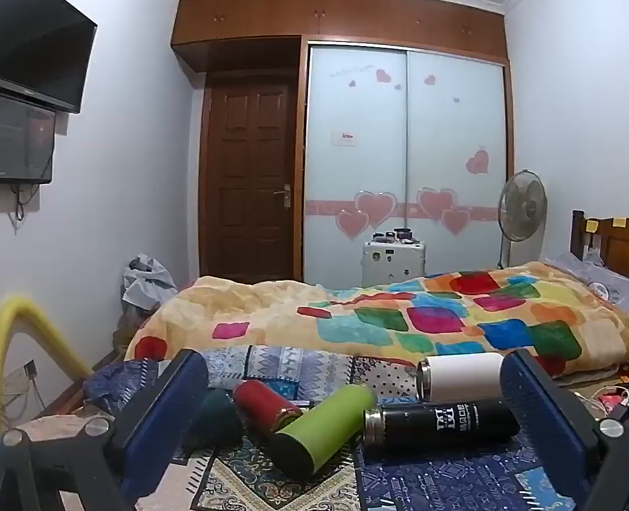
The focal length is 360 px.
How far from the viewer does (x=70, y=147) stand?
1.25m

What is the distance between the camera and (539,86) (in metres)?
1.74

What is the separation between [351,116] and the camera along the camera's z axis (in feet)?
7.25

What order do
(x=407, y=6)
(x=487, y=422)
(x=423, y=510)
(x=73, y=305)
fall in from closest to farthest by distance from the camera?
(x=423, y=510), (x=487, y=422), (x=73, y=305), (x=407, y=6)

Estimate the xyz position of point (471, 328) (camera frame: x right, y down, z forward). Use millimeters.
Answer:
(432, 207, 903)

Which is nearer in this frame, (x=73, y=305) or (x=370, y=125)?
(x=73, y=305)

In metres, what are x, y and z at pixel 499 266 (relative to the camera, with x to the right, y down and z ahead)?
(1.125, 0.068, 1.951)

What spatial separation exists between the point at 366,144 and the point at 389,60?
64.2 centimetres

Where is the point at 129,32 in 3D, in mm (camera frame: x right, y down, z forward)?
(-1105, -1249, 1523)

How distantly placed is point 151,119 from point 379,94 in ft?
5.04

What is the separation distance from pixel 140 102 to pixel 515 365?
91.03 inches

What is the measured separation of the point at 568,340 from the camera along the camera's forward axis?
0.79 metres

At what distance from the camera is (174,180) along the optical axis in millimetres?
2542

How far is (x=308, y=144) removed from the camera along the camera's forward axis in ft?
7.37

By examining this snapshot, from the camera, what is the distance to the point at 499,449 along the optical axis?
357 mm

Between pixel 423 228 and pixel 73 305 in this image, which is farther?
pixel 423 228

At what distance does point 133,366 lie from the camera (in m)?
0.75

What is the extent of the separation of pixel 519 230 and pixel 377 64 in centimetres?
144.2

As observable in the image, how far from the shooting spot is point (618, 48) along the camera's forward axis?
949 mm

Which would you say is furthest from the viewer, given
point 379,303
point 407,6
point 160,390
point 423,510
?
point 407,6

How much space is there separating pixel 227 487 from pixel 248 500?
30mm

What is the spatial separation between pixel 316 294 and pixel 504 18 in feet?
8.35

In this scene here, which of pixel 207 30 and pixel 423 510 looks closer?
pixel 423 510
